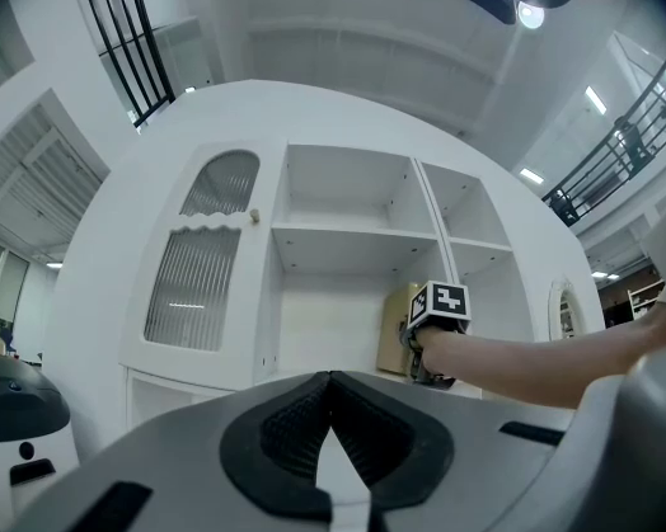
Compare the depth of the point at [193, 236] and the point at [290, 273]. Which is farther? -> The point at [290, 273]
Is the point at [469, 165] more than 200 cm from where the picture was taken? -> No
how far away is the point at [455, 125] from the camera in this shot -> 362.5 cm
